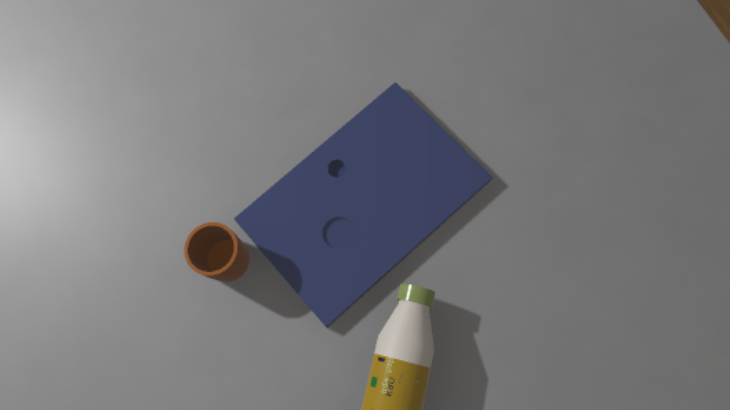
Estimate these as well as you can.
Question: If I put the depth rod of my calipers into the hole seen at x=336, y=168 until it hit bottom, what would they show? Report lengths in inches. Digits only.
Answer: 0.3

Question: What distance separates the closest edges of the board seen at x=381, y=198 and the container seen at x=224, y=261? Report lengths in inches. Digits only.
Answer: 0.3

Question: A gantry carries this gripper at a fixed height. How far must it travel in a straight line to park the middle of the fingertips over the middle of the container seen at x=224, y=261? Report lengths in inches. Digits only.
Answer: 7.1

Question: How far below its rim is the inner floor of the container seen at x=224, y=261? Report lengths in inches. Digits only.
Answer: 2.0

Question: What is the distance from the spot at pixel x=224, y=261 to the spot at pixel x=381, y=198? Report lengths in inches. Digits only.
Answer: 6.0

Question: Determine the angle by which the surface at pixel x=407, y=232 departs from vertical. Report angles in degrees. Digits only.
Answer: 90

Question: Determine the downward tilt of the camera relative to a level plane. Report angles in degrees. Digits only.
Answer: 75

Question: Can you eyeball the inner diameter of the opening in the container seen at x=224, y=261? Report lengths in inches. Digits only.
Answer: 1.5

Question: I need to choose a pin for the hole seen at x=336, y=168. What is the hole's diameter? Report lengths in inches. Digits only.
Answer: 0.7

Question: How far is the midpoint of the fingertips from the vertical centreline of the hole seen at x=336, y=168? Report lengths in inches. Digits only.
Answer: 7.9

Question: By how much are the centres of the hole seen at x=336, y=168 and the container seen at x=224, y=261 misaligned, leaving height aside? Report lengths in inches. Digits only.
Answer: 5.1

